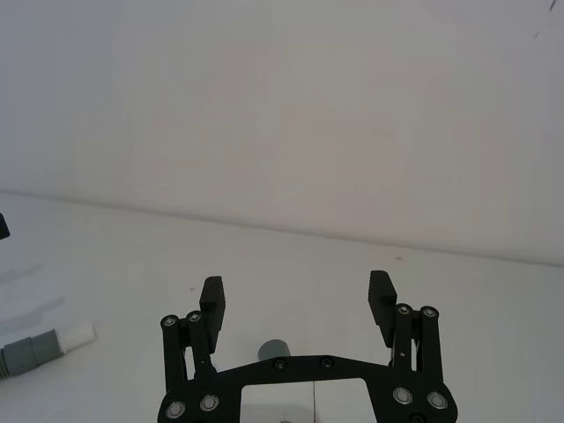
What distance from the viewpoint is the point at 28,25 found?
0.50 m

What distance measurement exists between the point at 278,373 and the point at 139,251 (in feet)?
1.31

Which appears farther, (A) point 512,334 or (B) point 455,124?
(B) point 455,124

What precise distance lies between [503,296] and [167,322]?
0.42m

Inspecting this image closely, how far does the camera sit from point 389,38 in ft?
1.40

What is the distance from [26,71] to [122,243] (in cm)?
31.9

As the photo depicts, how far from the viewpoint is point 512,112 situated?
1.450 feet

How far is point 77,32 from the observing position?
0.49m

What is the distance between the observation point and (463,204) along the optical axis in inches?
20.11

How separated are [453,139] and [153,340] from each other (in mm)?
444

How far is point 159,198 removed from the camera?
0.61m

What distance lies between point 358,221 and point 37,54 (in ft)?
1.82

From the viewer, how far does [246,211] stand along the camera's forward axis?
0.58 m

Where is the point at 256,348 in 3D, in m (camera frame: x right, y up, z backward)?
(-0.026, -0.134, -0.339)

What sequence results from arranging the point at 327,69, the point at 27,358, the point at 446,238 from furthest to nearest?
the point at 446,238 > the point at 327,69 > the point at 27,358

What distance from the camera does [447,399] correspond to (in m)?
0.10

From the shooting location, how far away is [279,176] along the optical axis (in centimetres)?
54.7

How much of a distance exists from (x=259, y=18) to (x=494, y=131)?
1.125ft

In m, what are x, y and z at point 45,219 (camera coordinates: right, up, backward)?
(-0.369, -0.013, -0.531)

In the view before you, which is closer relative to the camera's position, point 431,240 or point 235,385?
point 235,385

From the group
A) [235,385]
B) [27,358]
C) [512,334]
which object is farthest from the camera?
[512,334]

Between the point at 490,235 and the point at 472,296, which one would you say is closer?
the point at 472,296

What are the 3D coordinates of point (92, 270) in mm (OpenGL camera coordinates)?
(-237, -73, -427)
